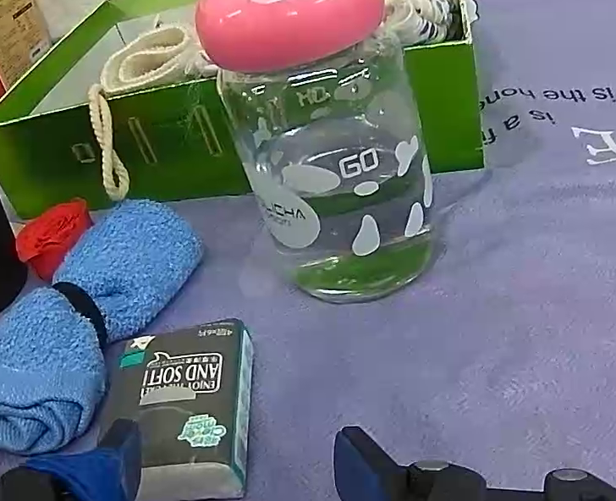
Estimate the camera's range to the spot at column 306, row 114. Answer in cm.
Estimated at 20.7 cm.
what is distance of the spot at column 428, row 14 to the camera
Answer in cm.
25.8 cm, roughly.
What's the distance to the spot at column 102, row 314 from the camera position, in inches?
Roughly 9.6 in.
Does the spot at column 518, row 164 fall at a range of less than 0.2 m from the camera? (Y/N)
N
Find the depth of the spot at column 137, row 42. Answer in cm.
29.4 cm, roughly.
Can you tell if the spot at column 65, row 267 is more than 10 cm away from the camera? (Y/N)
Y
